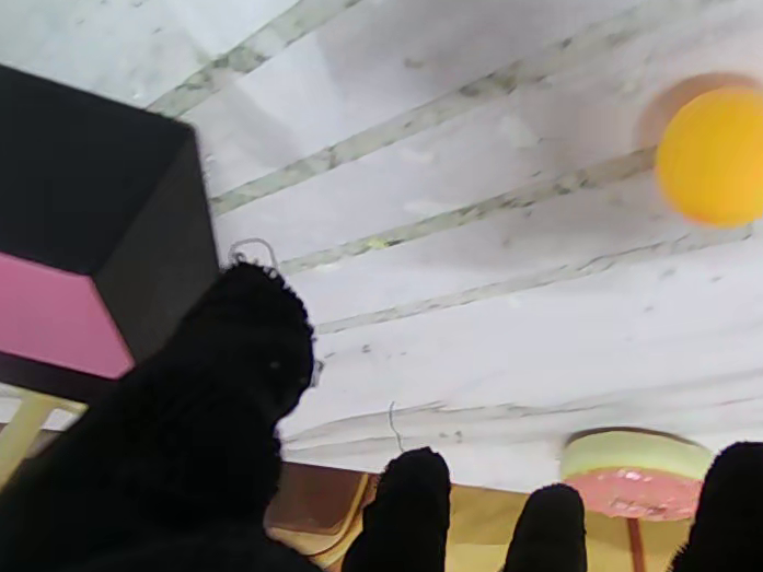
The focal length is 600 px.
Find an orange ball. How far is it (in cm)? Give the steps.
Location: (728, 149)
Edge pixels: (713, 223), (743, 88)
Span in the image = sqrt((743 - 713)^2 + (223 - 88)^2) = 138 px
True span ≈ 3.8 cm
Depth = focal length * true span / span in the image = 600 * 3.8 / 138 = 16.5 cm
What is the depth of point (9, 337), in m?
0.292
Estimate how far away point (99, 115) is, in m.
0.217
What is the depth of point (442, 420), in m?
0.408
